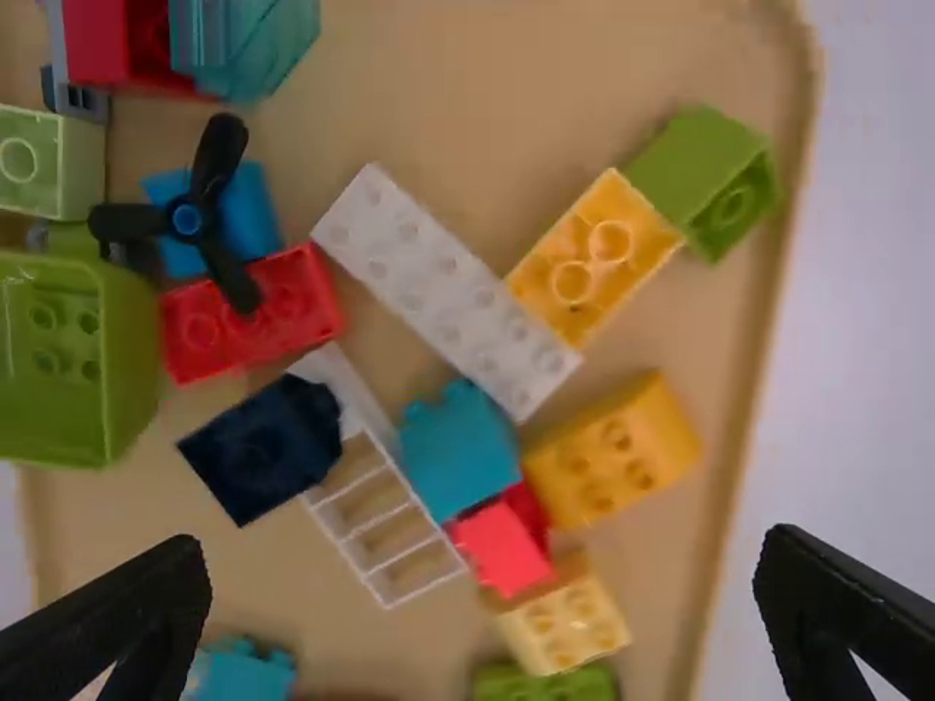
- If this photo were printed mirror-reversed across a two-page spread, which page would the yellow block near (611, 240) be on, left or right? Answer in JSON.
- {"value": "left"}
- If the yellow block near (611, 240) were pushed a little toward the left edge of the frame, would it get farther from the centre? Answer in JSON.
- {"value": "no"}
